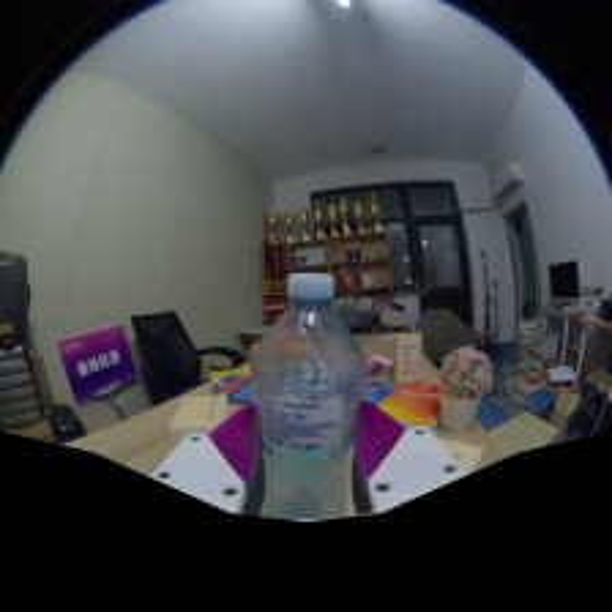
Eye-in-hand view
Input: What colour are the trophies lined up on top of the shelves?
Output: The trophies are gold.
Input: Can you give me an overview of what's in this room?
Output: It looks like a cluttered office, with a clear plastic bottle held between the gripper's fingers above a wooden table. The table has colourful papers and a pot of pale pink flowers on it, with a black chair and a purple sign to the left. At the back there are shelves topped with trophies beside dark-framed windows, and on the right there are piles of books and a monitor.
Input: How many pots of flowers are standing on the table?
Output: Just one.
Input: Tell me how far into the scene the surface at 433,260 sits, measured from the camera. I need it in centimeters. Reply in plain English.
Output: In camera coordinates, the surface at 433,260 has a depth of 306cm.
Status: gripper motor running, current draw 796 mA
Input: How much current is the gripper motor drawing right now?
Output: The gripper motor is drawing 796 mA.
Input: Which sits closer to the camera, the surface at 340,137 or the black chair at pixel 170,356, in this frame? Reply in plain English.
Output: The nearer to the camera, of the surface at 340,137 and the black chair at pixel 170,356, is the black chair at pixel 170,356.
